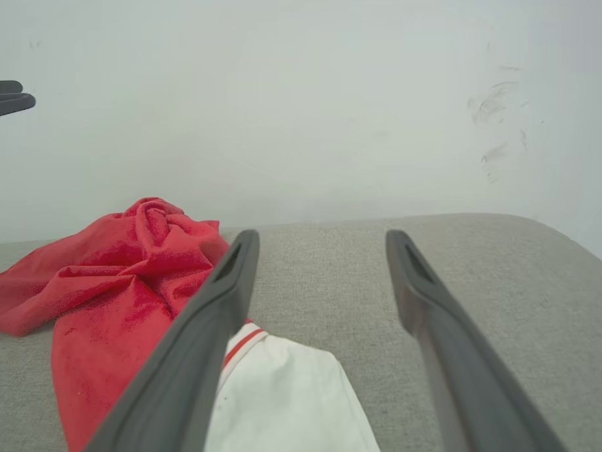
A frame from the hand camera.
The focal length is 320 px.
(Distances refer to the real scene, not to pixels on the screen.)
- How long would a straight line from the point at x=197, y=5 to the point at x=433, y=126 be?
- 41.2 cm
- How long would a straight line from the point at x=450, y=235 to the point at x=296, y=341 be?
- 23.2 cm
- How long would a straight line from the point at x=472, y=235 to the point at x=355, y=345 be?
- 22.2 cm
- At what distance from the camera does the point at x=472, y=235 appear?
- 36.2 cm
